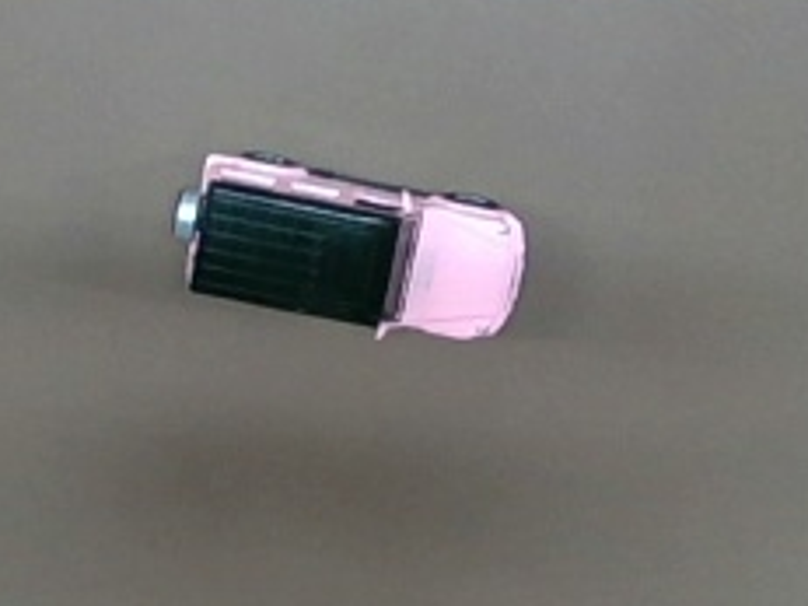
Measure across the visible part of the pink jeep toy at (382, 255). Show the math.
Real size ≈ 12.4 cm
Edges: (178, 214), (517, 283)
Apparent size = √((517 − 178)² + (283 − 214)²) = 346 px
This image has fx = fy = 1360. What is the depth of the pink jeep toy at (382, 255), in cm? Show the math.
Distance from the camera = focal length × real size ÷ apparent size = 1360 × 12.4 ÷ 346 = 48.7 cm
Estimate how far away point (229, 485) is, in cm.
55.2
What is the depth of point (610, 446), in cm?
54.4
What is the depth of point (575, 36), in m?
0.517
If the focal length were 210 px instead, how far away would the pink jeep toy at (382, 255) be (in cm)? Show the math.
Distance from the camera = focal length × real size ÷ apparent size = 210 × 12.4 ÷ 346 = 7.5 cm
